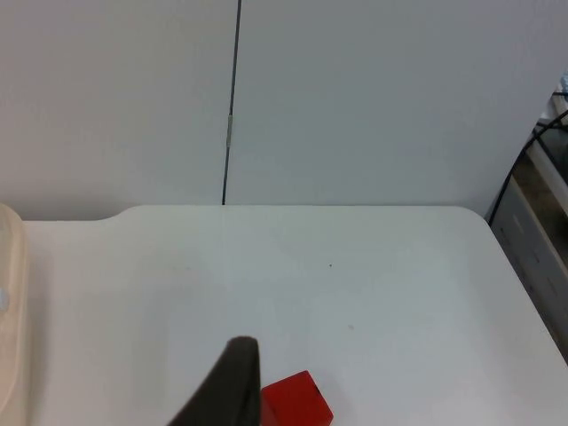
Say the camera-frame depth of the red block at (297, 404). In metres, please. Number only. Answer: 0.487
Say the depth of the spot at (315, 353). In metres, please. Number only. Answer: 0.589
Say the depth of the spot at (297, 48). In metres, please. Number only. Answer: 0.582
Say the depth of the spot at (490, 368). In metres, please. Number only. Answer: 0.610
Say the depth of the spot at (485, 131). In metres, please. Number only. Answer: 0.716
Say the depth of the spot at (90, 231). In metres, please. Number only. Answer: 0.673
